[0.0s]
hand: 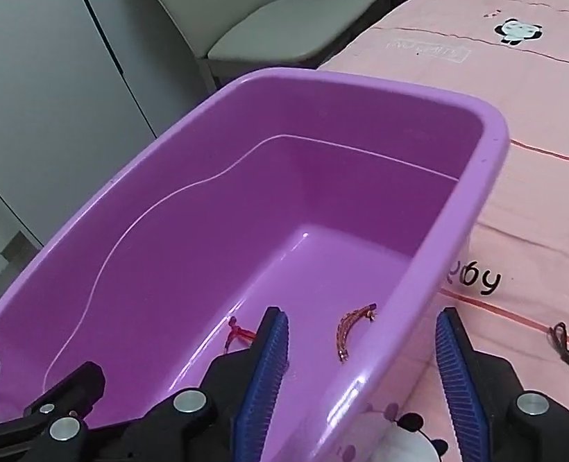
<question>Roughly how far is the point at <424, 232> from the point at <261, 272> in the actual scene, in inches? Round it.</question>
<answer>7 inches</answer>
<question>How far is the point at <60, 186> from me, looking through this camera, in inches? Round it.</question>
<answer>46 inches</answer>
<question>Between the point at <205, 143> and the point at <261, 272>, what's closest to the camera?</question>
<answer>The point at <205, 143></answer>
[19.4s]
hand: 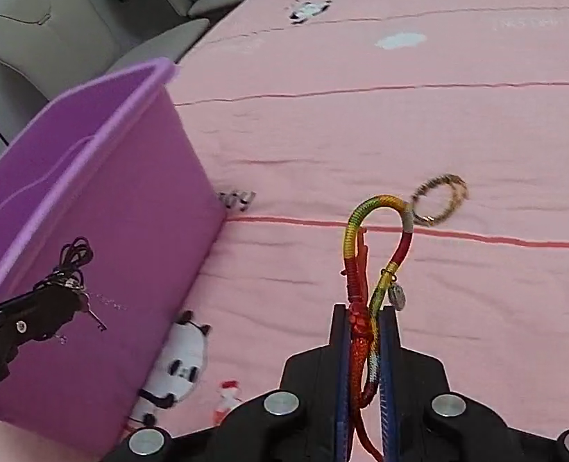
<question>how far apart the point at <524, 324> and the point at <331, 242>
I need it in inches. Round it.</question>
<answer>7 inches</answer>
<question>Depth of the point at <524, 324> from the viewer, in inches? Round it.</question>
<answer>10 inches</answer>
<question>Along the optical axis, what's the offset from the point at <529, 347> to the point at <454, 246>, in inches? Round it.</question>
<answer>3 inches</answer>
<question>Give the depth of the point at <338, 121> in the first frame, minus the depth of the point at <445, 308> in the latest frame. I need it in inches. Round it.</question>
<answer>2 inches</answer>
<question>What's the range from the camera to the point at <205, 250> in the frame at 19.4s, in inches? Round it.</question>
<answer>17 inches</answer>
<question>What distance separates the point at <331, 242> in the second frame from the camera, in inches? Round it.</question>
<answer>15 inches</answer>
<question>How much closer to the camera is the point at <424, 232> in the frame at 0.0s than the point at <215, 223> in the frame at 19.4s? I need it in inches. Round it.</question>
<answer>4 inches</answer>
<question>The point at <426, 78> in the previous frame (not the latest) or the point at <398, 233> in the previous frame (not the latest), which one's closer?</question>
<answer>The point at <398, 233> in the previous frame (not the latest)</answer>
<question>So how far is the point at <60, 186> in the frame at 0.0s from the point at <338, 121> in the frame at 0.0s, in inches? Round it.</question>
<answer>43 inches</answer>
